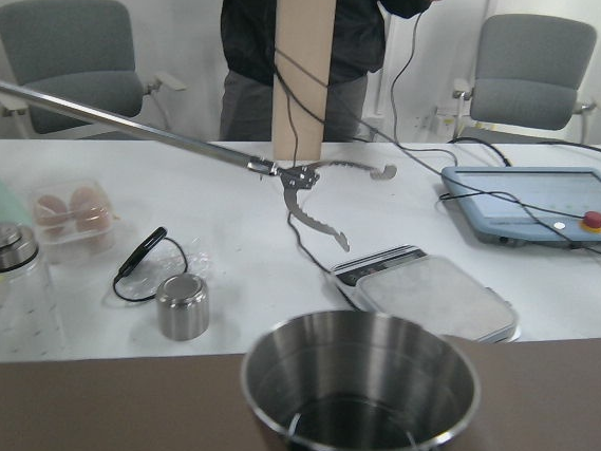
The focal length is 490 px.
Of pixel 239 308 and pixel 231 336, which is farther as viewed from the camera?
pixel 239 308

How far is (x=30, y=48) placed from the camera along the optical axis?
65.02 inches

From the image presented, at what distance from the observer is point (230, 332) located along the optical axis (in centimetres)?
56.0

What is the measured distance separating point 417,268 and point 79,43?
1612 mm

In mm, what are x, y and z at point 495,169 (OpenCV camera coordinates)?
(356, -102, 895)

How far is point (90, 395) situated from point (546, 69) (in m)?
2.147

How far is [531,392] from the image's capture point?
0.376 meters

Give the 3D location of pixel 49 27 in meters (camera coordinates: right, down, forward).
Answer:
(-0.849, -0.668, 1.664)

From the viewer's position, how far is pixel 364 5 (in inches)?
46.70

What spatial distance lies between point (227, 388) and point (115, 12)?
1.769 metres

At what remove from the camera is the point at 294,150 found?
3.132 feet

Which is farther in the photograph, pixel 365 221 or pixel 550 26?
pixel 550 26

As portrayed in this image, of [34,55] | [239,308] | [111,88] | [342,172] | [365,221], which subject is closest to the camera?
[239,308]

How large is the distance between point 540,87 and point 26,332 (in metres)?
2.123

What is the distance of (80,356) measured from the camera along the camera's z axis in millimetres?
517

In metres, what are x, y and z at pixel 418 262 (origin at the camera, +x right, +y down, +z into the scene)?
(0.153, 0.048, 0.634)

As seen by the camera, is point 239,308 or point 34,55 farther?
point 34,55

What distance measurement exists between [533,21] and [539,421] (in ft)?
6.497

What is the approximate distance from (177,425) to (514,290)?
48.7cm

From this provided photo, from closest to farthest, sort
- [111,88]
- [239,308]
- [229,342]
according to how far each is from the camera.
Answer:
1. [229,342]
2. [239,308]
3. [111,88]

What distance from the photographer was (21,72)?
1.663m

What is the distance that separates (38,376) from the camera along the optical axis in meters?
0.366

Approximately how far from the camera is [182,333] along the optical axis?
1.770 ft
